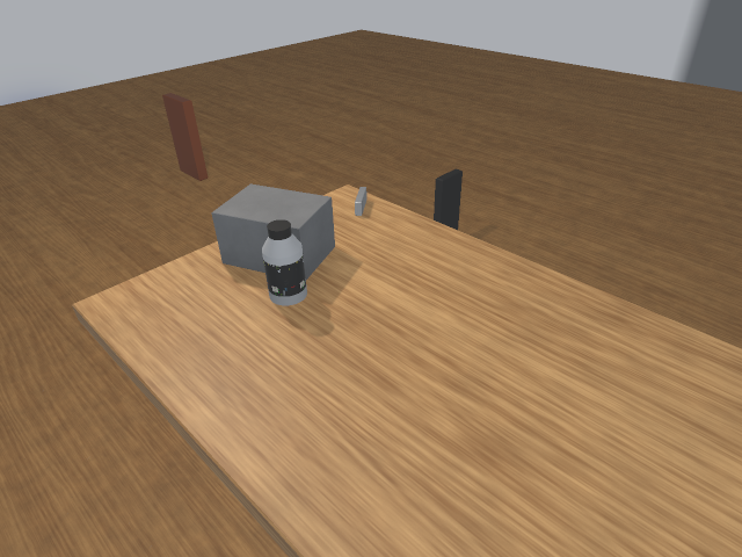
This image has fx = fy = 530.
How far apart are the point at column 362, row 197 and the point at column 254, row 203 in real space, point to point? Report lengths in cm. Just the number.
21.2
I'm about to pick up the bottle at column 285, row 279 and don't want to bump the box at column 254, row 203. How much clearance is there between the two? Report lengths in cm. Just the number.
0.8
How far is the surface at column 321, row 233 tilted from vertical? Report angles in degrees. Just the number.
0
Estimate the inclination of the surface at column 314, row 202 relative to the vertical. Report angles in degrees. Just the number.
89
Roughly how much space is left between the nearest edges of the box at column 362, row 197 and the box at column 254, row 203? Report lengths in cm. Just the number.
10.5
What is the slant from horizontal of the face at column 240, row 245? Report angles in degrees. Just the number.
90
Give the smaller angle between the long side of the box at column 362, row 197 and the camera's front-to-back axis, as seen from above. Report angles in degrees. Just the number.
9
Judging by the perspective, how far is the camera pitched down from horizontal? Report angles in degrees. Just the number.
35
